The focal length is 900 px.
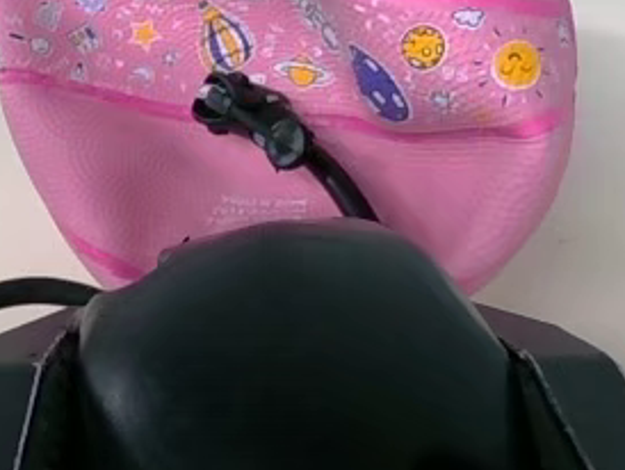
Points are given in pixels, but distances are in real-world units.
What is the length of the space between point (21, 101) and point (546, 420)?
25.3cm

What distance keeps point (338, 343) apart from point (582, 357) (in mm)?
21

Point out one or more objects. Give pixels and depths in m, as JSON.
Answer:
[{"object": "black T-handle", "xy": [279, 425], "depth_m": 0.070}]

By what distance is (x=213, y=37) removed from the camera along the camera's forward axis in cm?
29.6

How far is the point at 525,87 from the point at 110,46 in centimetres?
13.8

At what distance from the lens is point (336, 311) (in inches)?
3.07

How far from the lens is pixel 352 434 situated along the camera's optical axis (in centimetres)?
7.0

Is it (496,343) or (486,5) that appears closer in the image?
(496,343)

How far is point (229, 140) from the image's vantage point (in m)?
0.28

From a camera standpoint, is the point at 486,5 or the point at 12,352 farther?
the point at 486,5

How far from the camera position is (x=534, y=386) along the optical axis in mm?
78

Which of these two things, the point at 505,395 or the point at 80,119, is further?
the point at 80,119

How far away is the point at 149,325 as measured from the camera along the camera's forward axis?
3.06 inches

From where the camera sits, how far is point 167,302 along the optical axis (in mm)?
80

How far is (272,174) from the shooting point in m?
0.28

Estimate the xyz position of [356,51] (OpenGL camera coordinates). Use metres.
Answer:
(0.012, 0.051, -0.257)

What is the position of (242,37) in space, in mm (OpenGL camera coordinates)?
(-23, 63, -291)
